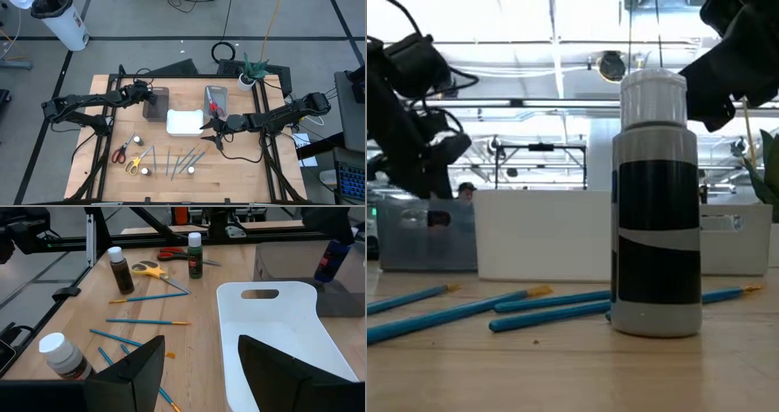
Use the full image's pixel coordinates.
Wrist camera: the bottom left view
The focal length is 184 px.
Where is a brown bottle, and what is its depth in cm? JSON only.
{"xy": [120, 268], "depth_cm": 37.0}
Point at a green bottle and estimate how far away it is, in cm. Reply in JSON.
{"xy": [194, 248], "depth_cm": 38.7}
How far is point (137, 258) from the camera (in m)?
0.53
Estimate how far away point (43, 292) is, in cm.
183.5
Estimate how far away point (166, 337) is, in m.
0.32
